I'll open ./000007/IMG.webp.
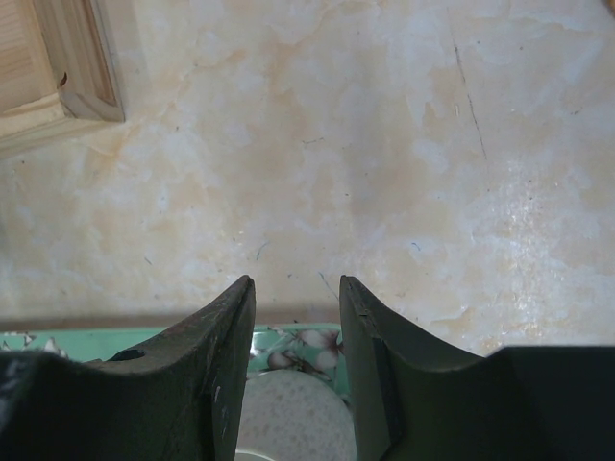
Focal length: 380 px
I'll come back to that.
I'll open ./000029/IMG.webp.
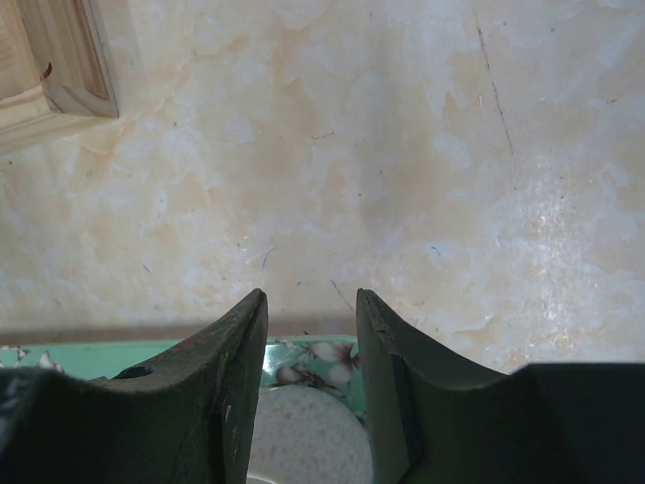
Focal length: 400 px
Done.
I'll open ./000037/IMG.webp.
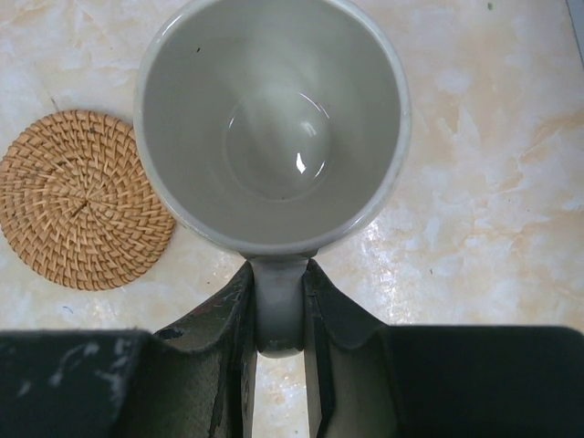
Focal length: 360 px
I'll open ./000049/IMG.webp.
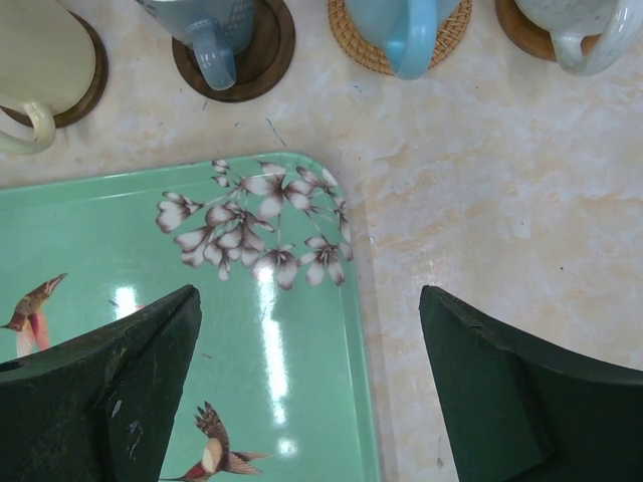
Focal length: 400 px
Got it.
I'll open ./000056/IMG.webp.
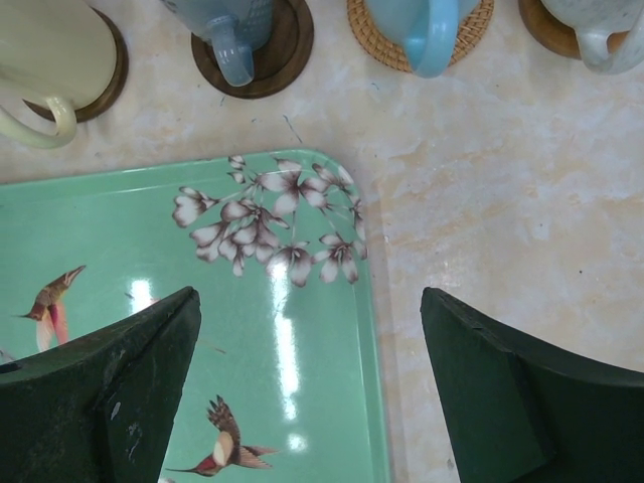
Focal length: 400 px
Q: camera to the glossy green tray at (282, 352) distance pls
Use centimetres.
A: 27.8 centimeters.
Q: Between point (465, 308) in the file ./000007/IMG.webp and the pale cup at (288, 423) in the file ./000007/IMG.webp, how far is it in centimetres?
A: 12.9 centimeters.
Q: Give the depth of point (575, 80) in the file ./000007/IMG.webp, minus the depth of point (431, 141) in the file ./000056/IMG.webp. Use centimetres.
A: -7.7 centimeters.
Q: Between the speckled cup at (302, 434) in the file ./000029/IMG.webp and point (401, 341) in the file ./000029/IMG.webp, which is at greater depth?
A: The speckled cup at (302, 434) in the file ./000029/IMG.webp.
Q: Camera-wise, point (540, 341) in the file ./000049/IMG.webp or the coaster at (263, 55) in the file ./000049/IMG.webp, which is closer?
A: Point (540, 341) in the file ./000049/IMG.webp.
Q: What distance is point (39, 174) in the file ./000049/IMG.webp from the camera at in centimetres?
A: 29.1 centimeters.
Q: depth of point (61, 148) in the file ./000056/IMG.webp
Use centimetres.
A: 29.8 centimeters.
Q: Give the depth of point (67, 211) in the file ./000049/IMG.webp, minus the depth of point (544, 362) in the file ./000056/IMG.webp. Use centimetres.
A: 20.8 centimeters.
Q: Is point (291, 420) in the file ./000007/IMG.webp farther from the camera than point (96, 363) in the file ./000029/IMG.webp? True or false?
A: False.
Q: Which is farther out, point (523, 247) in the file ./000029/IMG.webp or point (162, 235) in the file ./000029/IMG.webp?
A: Point (162, 235) in the file ./000029/IMG.webp.
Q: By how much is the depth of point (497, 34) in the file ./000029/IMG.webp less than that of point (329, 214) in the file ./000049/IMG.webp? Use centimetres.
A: 7.7 centimeters.
